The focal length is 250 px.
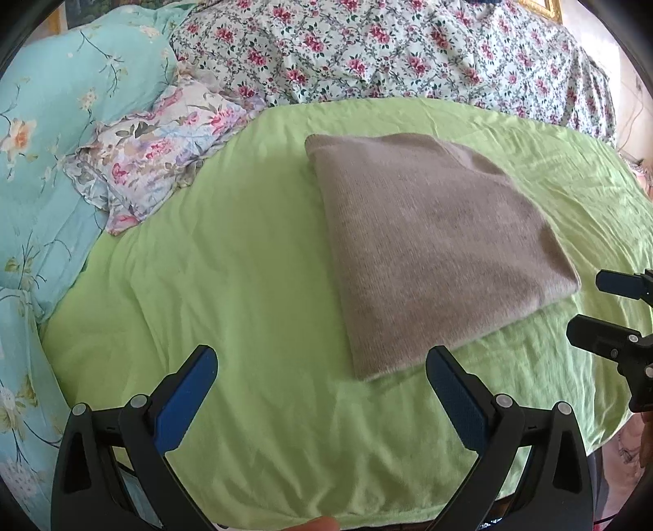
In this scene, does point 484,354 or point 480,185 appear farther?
point 480,185

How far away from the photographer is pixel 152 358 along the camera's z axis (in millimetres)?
211

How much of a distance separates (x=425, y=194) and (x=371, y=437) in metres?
0.220

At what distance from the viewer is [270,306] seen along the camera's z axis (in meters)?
0.236

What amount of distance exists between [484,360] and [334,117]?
20.47 inches

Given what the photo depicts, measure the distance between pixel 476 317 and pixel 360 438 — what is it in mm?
125

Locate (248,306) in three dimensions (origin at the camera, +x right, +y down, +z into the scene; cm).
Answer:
(-7.2, 2.9, 24.0)

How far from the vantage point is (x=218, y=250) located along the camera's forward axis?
295 mm

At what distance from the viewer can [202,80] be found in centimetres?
46.4

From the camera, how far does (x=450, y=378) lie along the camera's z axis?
8.5cm

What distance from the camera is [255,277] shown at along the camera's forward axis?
0.855 ft

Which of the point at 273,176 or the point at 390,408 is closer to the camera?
the point at 390,408

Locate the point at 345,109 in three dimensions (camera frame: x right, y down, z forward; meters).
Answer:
(0.054, -0.377, 0.480)

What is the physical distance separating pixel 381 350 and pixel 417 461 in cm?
9.3

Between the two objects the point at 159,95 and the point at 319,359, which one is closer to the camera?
the point at 319,359

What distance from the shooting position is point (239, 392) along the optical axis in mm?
187

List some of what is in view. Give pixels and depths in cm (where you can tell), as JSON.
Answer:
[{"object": "pale floral pillow", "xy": [159, 150], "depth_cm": 37.2}, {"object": "green sheet", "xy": [253, 286], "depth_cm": 25.4}, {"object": "pink-flowered cover", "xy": [388, 49]}, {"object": "turquoise floral quilt", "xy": [61, 135]}, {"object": "taupe knit garment", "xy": [432, 241], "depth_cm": 19.9}]

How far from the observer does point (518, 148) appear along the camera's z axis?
0.371 metres
